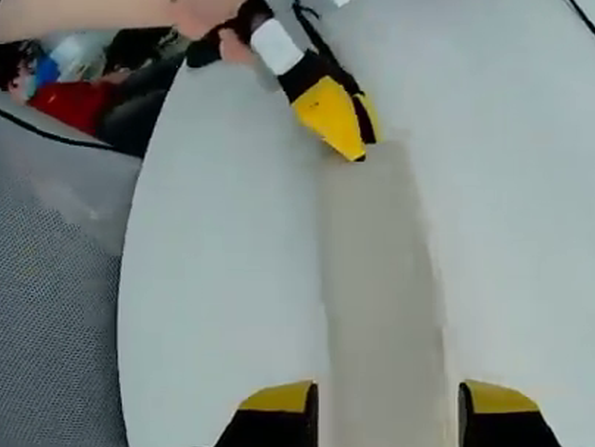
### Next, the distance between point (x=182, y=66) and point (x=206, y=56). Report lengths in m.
0.089 metres.

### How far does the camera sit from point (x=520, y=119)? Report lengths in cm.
18.1 centimetres.

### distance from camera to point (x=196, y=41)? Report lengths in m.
0.390 metres.

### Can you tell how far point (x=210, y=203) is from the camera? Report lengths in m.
0.264 metres.

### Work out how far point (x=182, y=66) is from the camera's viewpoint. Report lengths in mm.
446 millimetres.

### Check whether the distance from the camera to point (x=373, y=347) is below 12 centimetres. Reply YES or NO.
NO.

